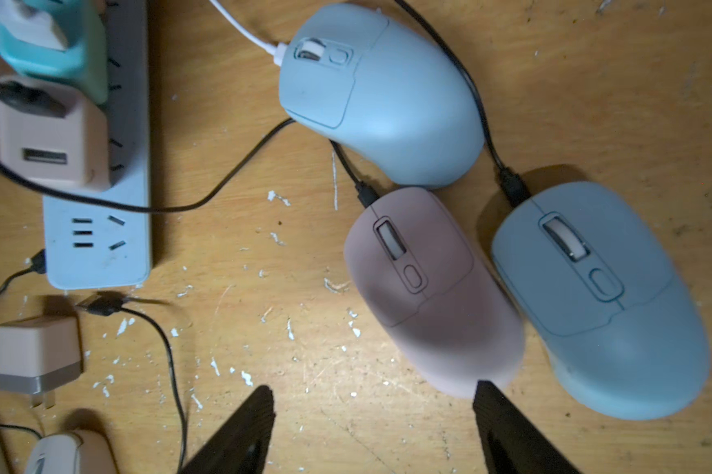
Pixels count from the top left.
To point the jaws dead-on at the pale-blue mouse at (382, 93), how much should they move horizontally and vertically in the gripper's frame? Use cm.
Go 1 centimetre right and 9 centimetres up.

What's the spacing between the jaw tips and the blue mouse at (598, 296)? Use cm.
It's 10 centimetres.

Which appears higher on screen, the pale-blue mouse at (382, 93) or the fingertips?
In the photo, the pale-blue mouse at (382, 93) appears higher than the fingertips.

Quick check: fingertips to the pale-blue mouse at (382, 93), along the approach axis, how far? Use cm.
Something like 7 centimetres.

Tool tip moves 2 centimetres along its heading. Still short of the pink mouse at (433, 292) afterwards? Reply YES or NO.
YES

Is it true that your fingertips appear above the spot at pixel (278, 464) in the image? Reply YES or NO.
YES.

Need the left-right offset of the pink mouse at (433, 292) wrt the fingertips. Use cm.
Approximately 3 centimetres right.

